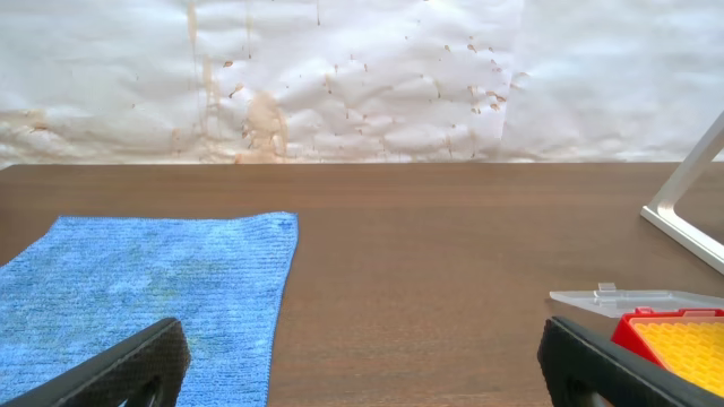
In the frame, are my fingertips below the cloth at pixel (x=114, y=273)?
yes
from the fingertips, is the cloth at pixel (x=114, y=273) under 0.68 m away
yes
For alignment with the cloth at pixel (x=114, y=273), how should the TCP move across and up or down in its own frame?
left: 0.257 m and down: 0.152 m
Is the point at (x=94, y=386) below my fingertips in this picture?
yes
